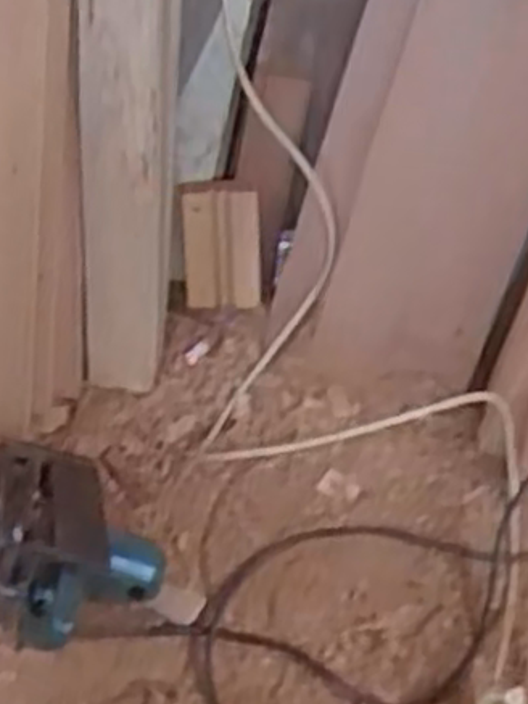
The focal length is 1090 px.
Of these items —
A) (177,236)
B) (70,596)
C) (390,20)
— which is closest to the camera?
(70,596)

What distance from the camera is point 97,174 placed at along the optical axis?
1300mm

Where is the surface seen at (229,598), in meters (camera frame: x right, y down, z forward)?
(-0.044, 0.302, 1.389)

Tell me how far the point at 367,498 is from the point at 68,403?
1.389 ft

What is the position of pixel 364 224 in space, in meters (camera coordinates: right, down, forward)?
(0.142, -0.182, 1.544)

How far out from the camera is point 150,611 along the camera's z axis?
4.517ft

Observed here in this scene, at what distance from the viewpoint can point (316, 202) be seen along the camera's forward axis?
1533 millimetres

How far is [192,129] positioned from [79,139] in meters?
0.276

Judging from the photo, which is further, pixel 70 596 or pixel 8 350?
pixel 8 350

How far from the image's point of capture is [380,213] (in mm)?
1535

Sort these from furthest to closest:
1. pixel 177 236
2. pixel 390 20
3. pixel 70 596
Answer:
1. pixel 177 236
2. pixel 390 20
3. pixel 70 596

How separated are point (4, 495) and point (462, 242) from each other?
27.34 inches

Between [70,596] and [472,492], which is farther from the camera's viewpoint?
[472,492]

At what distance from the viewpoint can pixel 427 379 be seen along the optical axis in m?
1.530

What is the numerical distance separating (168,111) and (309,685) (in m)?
0.700

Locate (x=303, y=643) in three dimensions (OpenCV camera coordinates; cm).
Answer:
(4.7, 35.2, 137.4)

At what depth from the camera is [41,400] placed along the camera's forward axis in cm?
147.9

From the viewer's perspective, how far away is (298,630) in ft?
4.537

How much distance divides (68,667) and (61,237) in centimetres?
52.2

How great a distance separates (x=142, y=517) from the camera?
1.438 meters

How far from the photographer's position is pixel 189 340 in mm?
1604

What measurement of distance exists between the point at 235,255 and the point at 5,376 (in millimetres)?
376

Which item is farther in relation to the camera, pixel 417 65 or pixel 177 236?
pixel 177 236
